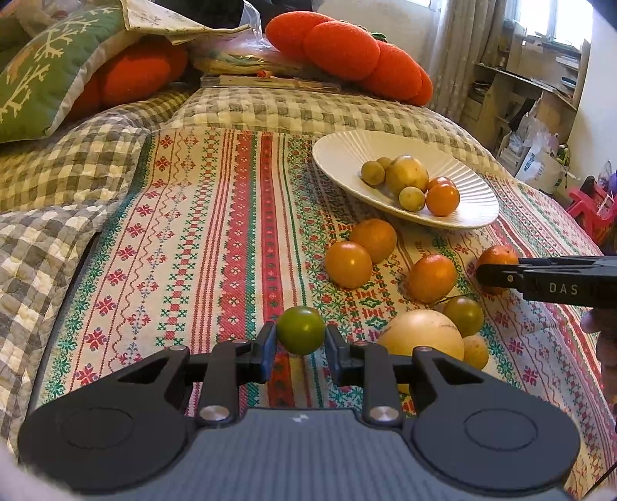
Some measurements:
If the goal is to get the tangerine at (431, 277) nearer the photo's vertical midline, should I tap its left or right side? Right.
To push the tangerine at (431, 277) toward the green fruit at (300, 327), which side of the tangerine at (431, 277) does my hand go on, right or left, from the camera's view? Right.
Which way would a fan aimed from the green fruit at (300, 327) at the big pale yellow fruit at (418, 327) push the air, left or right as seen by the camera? Right.
